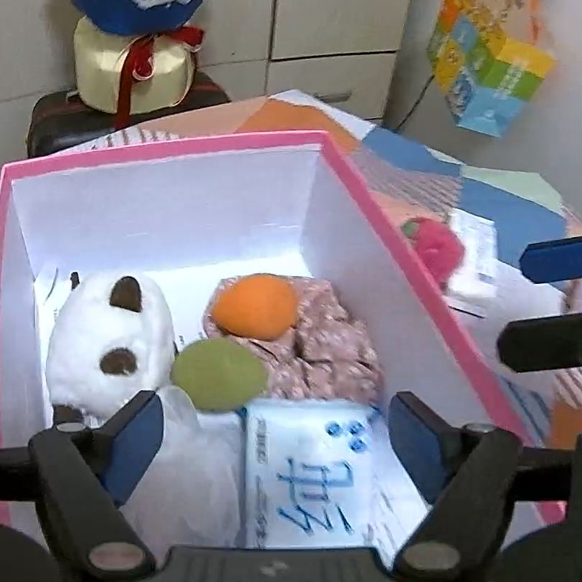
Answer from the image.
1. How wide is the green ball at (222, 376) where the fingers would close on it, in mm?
40
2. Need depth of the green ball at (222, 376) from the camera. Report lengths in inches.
11.0
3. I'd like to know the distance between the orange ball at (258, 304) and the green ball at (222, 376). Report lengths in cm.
4.8
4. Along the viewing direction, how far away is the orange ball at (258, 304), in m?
0.304
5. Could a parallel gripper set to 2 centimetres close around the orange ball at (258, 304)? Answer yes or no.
no
